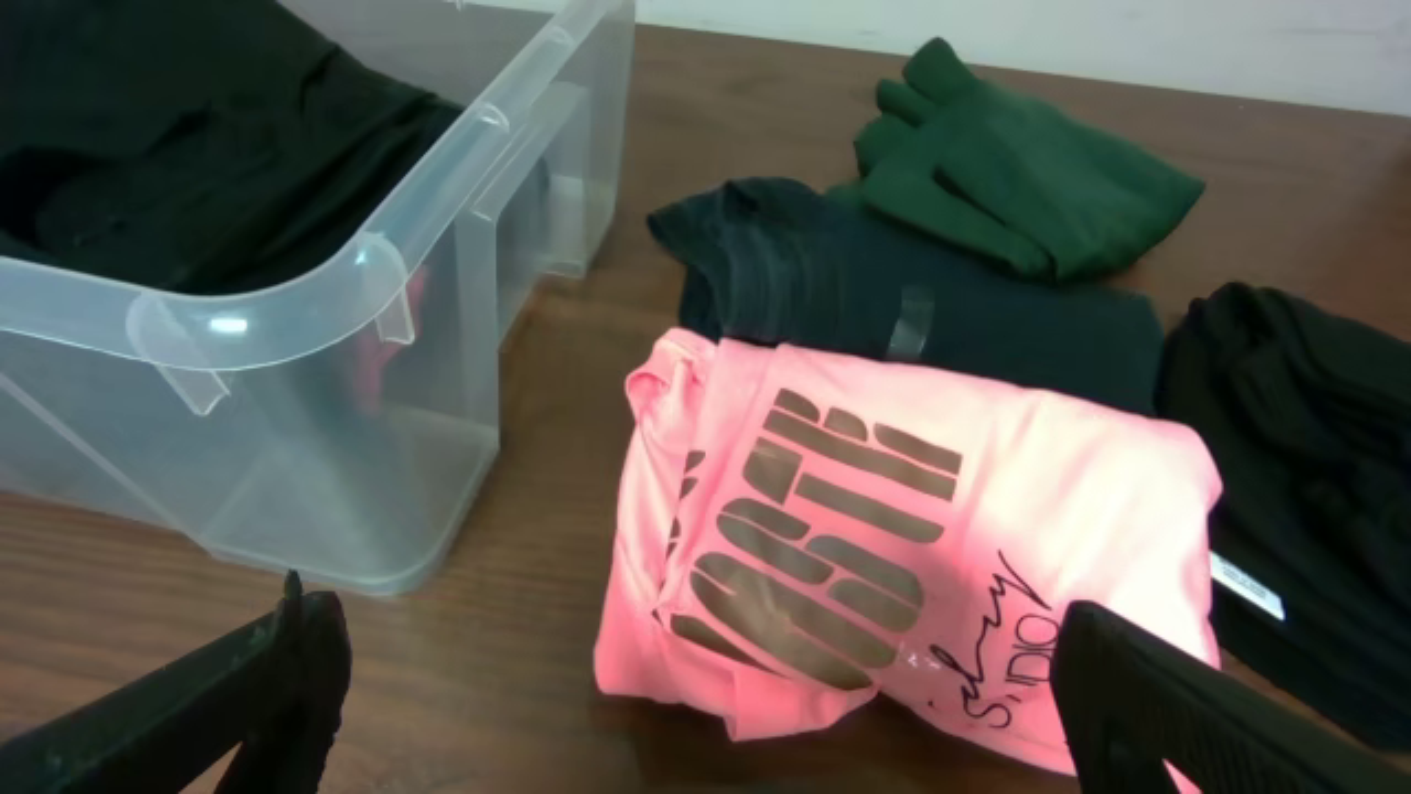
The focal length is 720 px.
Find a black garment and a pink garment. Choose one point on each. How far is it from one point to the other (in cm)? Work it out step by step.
Black garment: at (810, 274), depth: about 29.3 cm
Pink garment: at (878, 510), depth: about 20.8 cm
Gap across the image: about 8.3 cm
Depth gap = 29.3 - 20.8 = 8.5 cm
Distance = sqrt(gap across the image^2 + depth gap^2) = sqrt(8.3^2 + 8.5^2) = 11.9 cm
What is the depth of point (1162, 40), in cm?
54.6
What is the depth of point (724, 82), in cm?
49.3
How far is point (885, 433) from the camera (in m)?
0.224
